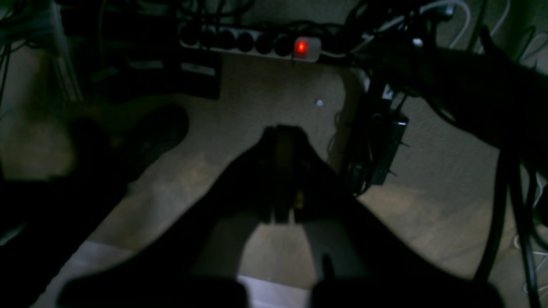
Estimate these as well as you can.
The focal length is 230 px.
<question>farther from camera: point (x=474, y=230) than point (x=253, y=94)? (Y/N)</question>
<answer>Y.</answer>
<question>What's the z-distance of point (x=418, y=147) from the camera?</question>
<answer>12.3 inches from the camera.</answer>
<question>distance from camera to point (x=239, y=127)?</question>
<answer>The depth is 12.6 inches.</answer>
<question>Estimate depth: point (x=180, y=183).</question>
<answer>14.9 inches.</answer>
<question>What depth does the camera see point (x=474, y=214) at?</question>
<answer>About 13.6 inches.</answer>
